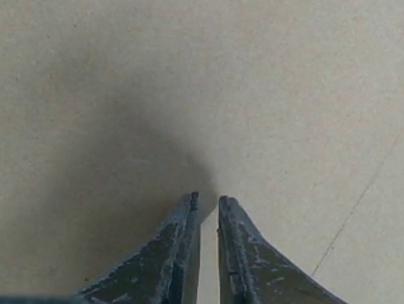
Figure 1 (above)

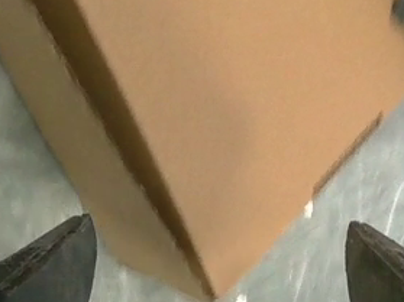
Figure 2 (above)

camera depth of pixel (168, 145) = 6.7 inches
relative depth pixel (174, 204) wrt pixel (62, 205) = -1.7 inches
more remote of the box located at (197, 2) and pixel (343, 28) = Pixel (343, 28)
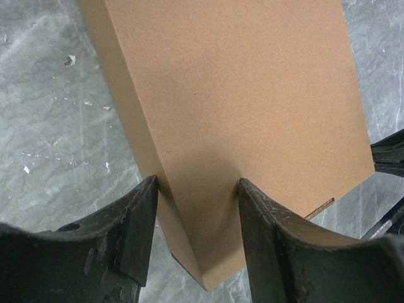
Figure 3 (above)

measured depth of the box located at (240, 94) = 5.9 inches
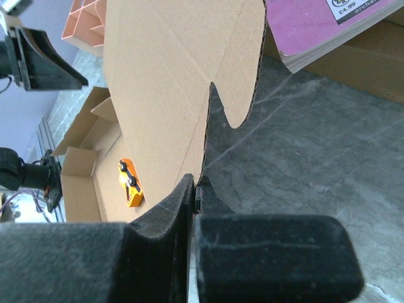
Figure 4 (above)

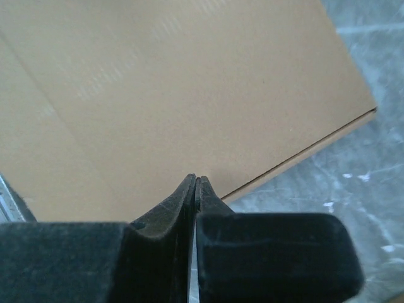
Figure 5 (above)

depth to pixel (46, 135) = 6.7 inches
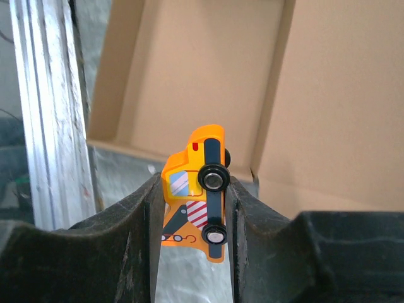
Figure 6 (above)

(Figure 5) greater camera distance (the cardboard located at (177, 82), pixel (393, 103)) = Pixel (393, 103)
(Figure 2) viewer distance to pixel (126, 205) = 7.5 inches
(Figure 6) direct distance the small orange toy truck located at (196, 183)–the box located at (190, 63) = 8.8 inches
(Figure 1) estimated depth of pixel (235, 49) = 5.8 inches
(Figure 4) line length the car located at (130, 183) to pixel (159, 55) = 8.7 inches
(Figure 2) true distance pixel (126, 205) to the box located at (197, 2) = 2.8 inches
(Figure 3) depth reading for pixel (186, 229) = 5.4 inches
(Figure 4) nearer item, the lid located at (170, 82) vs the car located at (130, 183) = The lid
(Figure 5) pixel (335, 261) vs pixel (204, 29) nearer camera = Pixel (335, 261)
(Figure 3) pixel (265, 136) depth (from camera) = 6.2 inches
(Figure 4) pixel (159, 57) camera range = 8.0 inches
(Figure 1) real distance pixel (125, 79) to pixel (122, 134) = 0.5 inches
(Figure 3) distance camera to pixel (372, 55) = 12.7 inches
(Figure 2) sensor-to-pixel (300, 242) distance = 12.9 inches
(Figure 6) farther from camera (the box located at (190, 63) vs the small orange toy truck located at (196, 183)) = The box
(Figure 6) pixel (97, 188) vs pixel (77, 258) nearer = Pixel (77, 258)
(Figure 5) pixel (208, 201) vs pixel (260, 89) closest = Pixel (208, 201)
